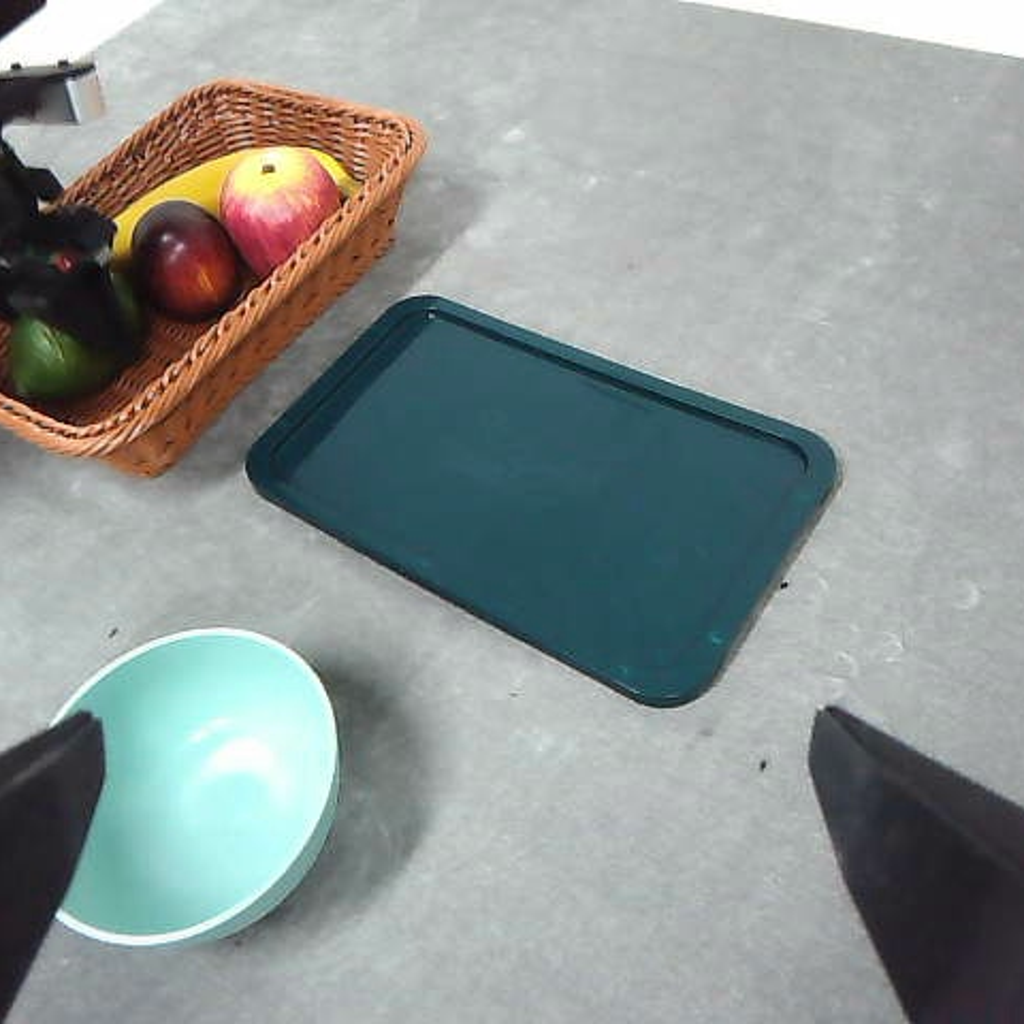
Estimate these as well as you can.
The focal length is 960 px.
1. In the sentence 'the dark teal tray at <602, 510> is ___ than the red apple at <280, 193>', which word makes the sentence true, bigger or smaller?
Bigger.
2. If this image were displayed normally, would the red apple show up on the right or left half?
Left.
